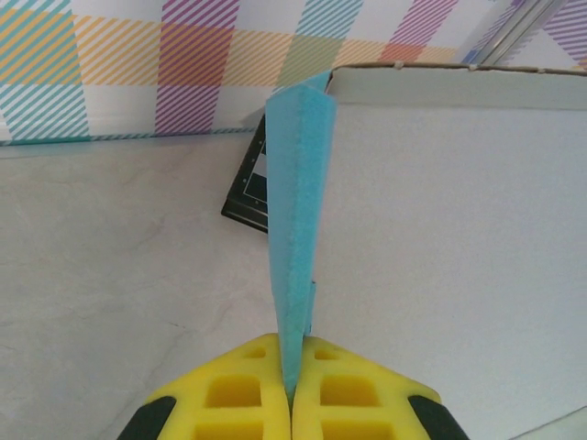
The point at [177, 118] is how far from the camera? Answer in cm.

Looks like 53.3 cm.

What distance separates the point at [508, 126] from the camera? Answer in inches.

Close to 3.6 in.

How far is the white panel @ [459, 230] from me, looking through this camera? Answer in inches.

Maybe 4.0 in.

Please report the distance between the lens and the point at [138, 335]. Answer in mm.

Roughly 384 mm.

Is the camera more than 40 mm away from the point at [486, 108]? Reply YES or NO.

YES.

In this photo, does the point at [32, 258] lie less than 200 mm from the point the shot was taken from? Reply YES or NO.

NO.

